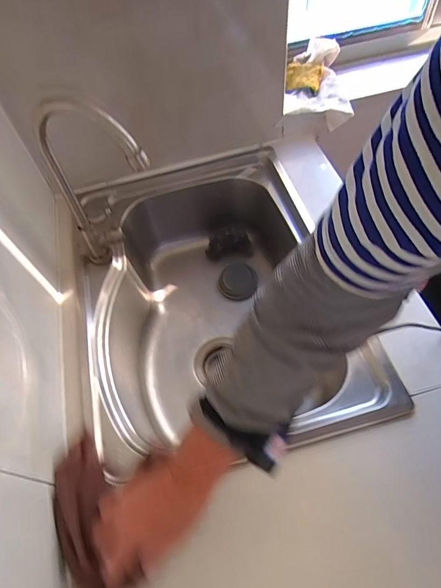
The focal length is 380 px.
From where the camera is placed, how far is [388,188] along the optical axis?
0.256 meters

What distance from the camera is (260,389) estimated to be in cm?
35.4

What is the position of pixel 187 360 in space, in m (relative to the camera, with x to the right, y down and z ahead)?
(-0.065, 0.132, 0.757)

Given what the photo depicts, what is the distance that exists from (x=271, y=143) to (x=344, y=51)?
0.813ft

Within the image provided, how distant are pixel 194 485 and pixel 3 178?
0.599 meters

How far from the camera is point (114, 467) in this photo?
1.606 feet

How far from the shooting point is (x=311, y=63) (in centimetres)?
78.0

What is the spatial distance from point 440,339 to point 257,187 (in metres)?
0.451

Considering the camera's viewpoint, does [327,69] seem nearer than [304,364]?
No

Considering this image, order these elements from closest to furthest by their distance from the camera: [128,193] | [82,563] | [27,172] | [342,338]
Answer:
[342,338] < [82,563] < [27,172] < [128,193]

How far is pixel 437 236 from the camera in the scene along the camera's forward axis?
25.0 cm

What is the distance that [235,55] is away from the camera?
76.3cm

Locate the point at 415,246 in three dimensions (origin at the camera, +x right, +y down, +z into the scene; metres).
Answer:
(0.131, -0.032, 0.257)

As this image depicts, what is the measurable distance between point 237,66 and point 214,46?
3.82 inches

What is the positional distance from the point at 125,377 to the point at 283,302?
19.14 inches

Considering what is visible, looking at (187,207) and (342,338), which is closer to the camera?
(342,338)

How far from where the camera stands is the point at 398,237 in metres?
0.259

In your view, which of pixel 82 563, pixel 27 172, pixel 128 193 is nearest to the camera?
pixel 82 563

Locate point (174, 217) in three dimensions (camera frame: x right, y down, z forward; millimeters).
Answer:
(-102, -169, 849)

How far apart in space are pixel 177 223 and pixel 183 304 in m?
0.189

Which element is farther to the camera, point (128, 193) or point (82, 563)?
point (128, 193)

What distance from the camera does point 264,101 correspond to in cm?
89.0

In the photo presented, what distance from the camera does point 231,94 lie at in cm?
86.7
